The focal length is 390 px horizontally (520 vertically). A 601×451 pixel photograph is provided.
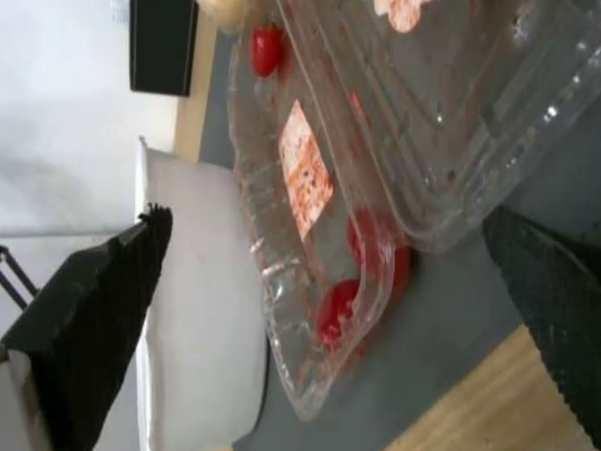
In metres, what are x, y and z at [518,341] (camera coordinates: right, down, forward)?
(0.071, 0.028, 0.126)

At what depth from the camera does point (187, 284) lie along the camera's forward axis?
269mm

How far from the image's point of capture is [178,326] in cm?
26.3

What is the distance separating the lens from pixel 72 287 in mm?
86

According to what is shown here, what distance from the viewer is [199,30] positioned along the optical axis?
0.590 m

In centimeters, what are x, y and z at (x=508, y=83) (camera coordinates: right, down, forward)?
(6.6, -3.4, 12.2)

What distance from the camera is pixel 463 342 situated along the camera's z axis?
0.146 meters

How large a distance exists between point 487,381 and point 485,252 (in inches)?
1.36

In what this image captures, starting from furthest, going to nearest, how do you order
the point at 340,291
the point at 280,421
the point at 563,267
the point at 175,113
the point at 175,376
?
the point at 175,113 → the point at 280,421 → the point at 175,376 → the point at 340,291 → the point at 563,267

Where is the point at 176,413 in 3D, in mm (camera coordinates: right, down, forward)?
(-86, 98, 272)

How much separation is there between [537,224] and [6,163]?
0.971m

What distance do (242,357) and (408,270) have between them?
0.551ft

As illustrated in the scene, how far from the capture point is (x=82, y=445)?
0.080 meters

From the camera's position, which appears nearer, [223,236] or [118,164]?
[223,236]

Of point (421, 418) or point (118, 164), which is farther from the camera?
point (118, 164)

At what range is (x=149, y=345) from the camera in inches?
9.84

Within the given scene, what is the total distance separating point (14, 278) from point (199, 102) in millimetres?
534

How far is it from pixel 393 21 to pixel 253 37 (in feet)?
0.455

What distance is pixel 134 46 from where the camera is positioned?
23.43 inches

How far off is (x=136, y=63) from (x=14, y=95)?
11.75 inches

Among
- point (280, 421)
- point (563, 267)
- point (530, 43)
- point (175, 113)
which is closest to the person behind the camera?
point (563, 267)

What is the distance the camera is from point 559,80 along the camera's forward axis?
0.110 m

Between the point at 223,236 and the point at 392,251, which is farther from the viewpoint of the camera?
the point at 223,236
